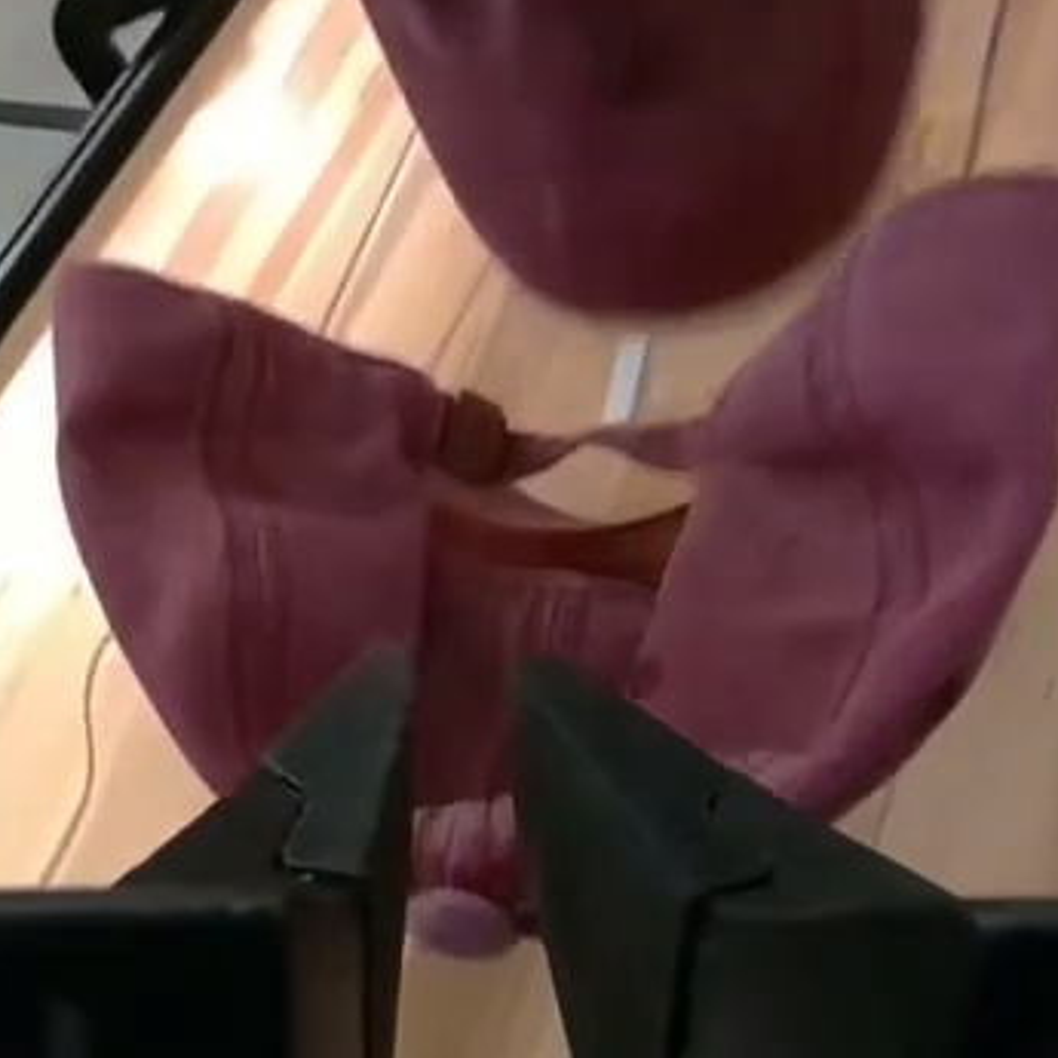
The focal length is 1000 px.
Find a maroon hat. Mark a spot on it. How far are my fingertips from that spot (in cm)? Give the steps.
Where the fingertips would meet: at (479, 700), depth ≈ 11.0 cm
Maroon hat: at (308, 529), depth ≈ 19.3 cm
Forward = object depth − fingertip depth = 19.3 − 11.0 = 8.3 cm
Right of the fingertips ≈ -2.5 cm
Down from the fingertips ≈ -1.9 cm
Distance = √(forward² + right² + down²) = √(8.3² + (-2.5)² + (-1.9)²) = 8.9 cm
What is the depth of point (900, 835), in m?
0.265
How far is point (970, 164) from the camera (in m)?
0.358
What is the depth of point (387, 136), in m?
0.474
